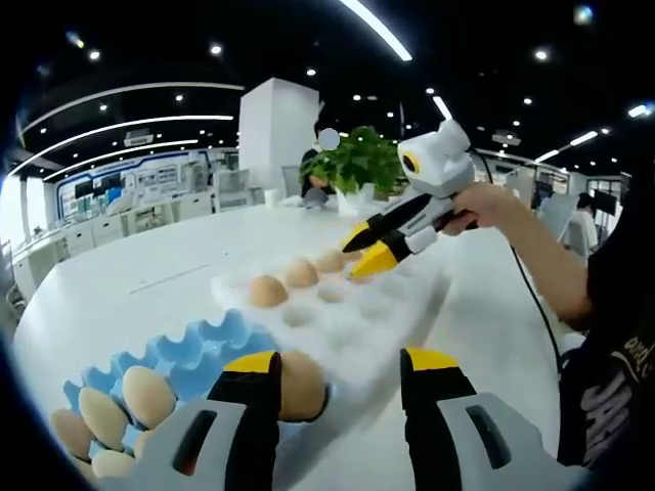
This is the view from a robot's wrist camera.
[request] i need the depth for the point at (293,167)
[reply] 1.7 metres
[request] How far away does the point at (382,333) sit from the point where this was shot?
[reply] 0.2 metres
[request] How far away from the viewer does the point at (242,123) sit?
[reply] 3.2 metres
